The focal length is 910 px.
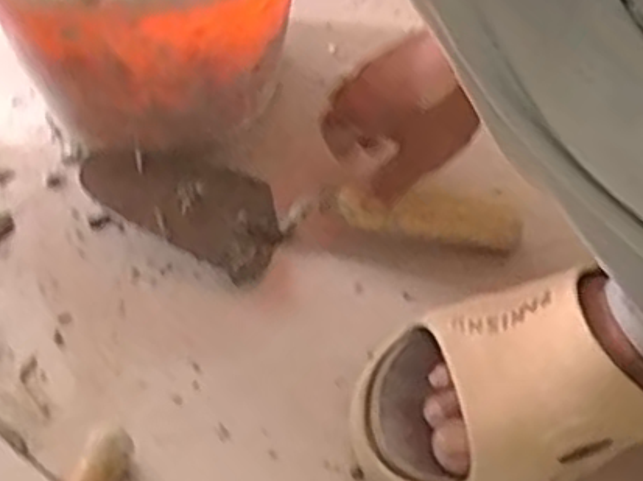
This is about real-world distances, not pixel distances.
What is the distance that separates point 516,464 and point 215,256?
0.726 feet

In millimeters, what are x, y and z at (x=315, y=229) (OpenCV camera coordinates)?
(-4, -8, 600)

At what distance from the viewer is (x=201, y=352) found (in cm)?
55.4

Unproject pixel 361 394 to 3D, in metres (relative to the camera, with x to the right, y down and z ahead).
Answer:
(0.021, 0.081, 0.494)

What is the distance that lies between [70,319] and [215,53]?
0.623ft

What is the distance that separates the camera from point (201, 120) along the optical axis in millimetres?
623

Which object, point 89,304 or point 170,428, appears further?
point 89,304

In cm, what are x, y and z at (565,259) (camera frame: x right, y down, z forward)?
(16.0, 1.1, 60.5)

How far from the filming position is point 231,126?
65.5 centimetres

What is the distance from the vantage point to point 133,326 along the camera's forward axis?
1.843ft

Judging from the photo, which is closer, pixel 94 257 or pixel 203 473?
pixel 203 473

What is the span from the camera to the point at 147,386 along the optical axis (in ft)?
1.76

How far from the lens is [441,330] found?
50.8cm

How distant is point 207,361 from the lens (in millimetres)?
551

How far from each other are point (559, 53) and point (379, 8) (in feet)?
1.75

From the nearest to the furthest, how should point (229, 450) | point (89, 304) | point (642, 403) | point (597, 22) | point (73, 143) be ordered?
point (597, 22), point (642, 403), point (229, 450), point (89, 304), point (73, 143)

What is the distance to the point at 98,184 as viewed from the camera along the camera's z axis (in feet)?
1.85

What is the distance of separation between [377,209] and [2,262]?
0.819 feet

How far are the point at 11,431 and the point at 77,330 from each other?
0.07 m

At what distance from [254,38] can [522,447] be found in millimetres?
297

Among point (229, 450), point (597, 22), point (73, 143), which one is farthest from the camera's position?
point (73, 143)

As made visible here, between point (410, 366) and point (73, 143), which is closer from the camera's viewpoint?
point (410, 366)

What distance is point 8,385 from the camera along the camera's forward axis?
540 mm
